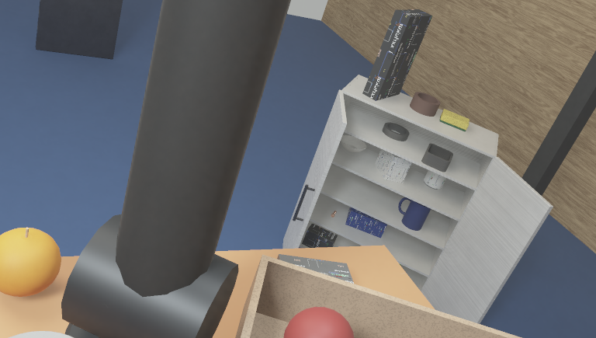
pixel [194, 232] range from camera ... 42.3 centimeters
camera-to-pixel [5, 290] distance ... 54.0 centimeters
pixel [120, 158] depth estimate ... 248.4 centimeters
